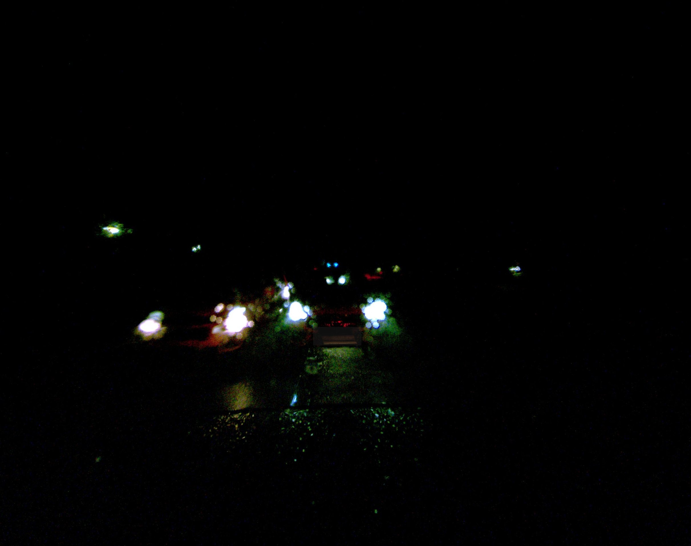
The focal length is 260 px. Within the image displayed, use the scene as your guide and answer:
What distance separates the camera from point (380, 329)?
4856mm

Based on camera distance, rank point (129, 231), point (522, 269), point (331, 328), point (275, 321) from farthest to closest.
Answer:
1. point (522, 269)
2. point (129, 231)
3. point (275, 321)
4. point (331, 328)

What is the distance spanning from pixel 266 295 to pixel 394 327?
3.99 m

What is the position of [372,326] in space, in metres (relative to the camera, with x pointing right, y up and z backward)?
(0.49, -0.96, -4.68)

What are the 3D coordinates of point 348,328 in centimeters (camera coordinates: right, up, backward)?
(6, -95, -451)

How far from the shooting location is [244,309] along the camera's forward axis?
188 inches

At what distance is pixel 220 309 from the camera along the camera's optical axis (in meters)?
4.65

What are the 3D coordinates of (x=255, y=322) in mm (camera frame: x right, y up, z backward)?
(-1743, -951, -5009)

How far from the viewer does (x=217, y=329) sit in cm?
418

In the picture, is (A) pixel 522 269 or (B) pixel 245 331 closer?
(B) pixel 245 331

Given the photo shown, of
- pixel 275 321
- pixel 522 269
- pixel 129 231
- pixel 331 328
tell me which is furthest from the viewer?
pixel 522 269

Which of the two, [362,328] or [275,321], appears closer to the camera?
[362,328]

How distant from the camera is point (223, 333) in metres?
4.28

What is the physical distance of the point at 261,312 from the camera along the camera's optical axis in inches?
215

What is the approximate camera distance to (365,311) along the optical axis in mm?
4827

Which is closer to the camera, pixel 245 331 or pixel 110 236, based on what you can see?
pixel 245 331

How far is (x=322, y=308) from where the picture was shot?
15.7 feet

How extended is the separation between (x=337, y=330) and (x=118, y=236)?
61557 mm

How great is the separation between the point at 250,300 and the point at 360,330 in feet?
7.02

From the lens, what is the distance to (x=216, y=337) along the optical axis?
13.7 feet

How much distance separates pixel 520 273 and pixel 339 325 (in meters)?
88.4

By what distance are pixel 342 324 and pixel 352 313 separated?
347 millimetres

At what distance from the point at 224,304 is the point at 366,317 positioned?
8.22ft
